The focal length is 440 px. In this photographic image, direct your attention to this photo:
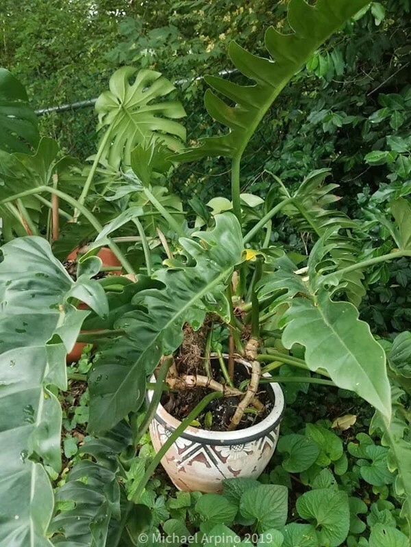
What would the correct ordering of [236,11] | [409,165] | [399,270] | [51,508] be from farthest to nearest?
[236,11] → [399,270] → [409,165] → [51,508]

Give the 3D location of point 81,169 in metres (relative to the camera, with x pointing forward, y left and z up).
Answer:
(1.45, 0.41, 0.34)

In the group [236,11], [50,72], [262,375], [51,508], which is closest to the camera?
[51,508]

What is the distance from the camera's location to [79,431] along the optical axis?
1.42 m

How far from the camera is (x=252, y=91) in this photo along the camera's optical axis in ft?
2.54

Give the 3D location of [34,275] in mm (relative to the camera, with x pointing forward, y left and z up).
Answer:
(643, 251, -4)

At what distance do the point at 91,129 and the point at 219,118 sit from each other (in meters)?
1.95

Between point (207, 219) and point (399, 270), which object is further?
point (399, 270)

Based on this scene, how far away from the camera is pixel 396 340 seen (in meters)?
0.86

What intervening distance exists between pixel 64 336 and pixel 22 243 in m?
0.26

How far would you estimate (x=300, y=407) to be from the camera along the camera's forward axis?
141 cm

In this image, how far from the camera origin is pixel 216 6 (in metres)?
2.38

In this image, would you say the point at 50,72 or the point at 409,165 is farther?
the point at 50,72

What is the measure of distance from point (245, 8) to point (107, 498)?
2.44m

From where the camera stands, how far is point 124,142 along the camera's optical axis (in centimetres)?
150

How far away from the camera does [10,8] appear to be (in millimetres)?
4379

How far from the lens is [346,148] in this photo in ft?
5.74

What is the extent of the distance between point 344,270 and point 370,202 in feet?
1.91

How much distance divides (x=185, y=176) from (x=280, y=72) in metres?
1.66

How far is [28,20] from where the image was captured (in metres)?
4.15

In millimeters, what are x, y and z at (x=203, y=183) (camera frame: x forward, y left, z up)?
(2281, 12, 469)

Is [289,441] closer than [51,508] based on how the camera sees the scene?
No

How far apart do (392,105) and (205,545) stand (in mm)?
1368
